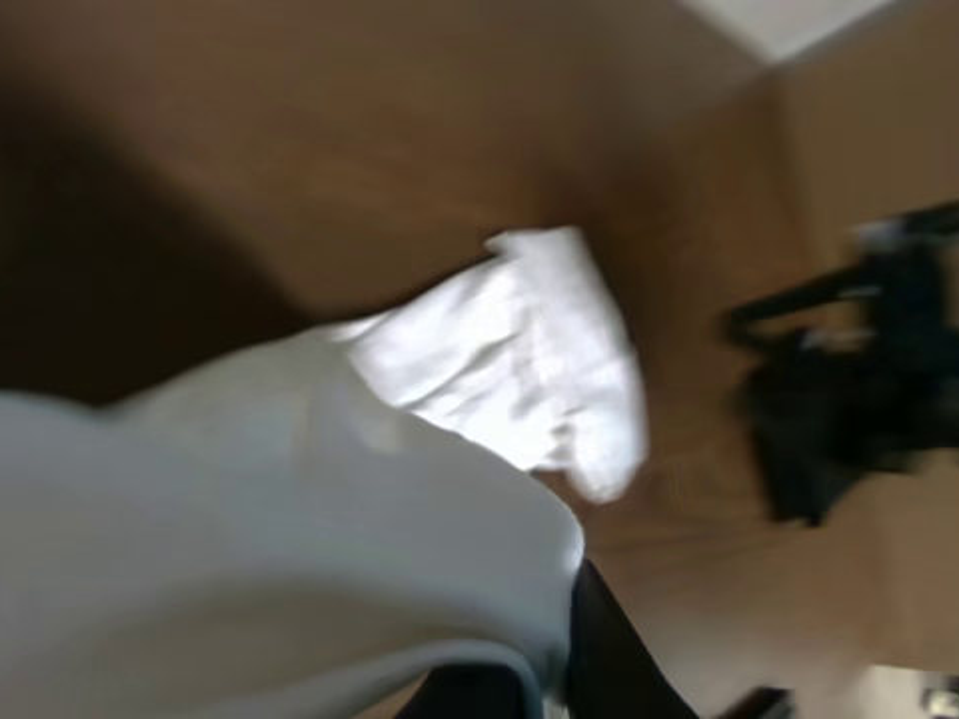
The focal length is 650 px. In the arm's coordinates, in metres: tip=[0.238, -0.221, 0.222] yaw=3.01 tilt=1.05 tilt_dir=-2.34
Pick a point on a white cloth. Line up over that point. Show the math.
White cloth: at (150, 580)
Where the gripper would land: (171, 577)
Gap right in the image ≈ -0.006 m
Gap up in the image ≈ -0.001 m
Image right, in the arm's axes = (cos(yaw), sin(yaw)) = (cos(3.01), sin(3.01)) = (-0.991, 0.131)
Image up, in the arm's axes = (-sin(yaw), cos(yaw)) = (-0.131, -0.991)
Move = gap right * image right + gap up * image up = -0.006 * (-0.991, 0.131) + (-0.001) * (-0.131, -0.991) = (0.006, 0.000) m
Target = tip + move = (0.238, -0.221) + (0.006, 0.000) = (0.244, -0.221) m
Length of the move = sqrt(0.006^2 + 0.000^2) = 0.006 m
Already lined up (within 0.02 m)? 0.006 < 0.02, so yes
